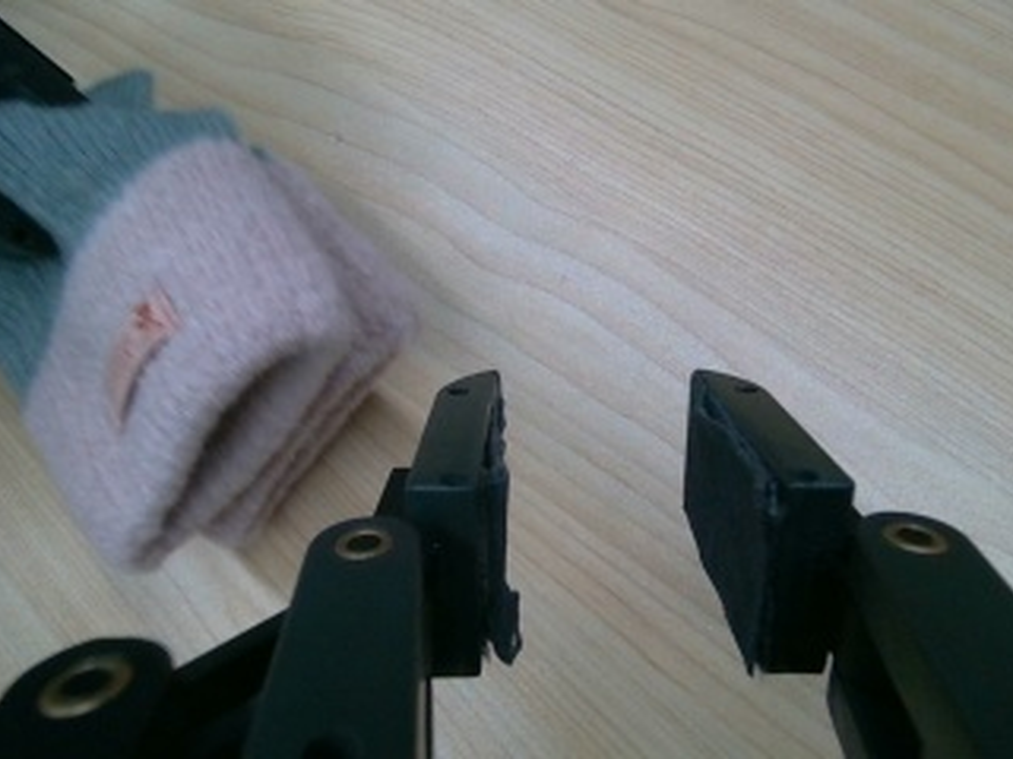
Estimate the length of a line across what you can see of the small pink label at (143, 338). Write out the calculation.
Actual size ≈ 2.3 cm
Opposite edges: (111, 395), (167, 299)
Size in the image = √((167 − 111)² + (395 − 299)²) = 111 px
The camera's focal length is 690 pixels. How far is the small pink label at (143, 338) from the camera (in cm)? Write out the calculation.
Distance from the camera = focal length × actual size / size in the image = 690 × 2.3 / 111 = 14.3 cm
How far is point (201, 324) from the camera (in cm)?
13.4
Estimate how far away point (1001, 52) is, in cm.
21.6
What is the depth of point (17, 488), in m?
0.18
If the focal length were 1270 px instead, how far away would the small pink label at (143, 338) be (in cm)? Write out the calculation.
Distance from the camera = focal length × actual size / size in the image = 1270 × 2.3 / 111 = 26.3 cm
